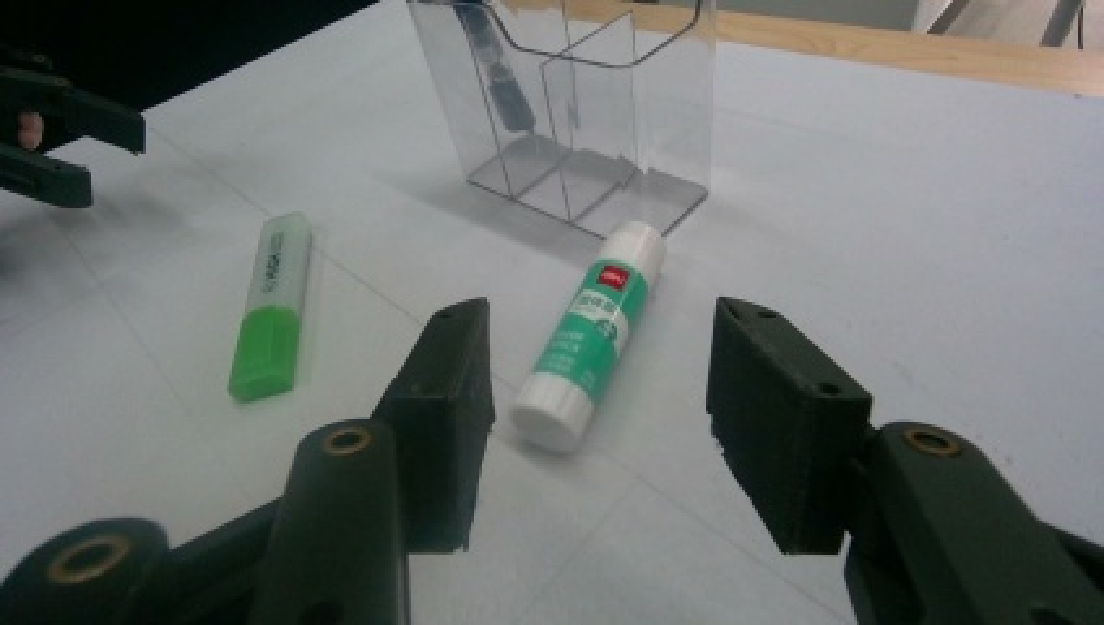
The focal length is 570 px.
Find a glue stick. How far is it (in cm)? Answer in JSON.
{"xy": [589, 342], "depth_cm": 19.3}
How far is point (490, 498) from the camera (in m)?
0.186
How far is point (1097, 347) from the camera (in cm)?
18.6
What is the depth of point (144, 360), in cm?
26.3
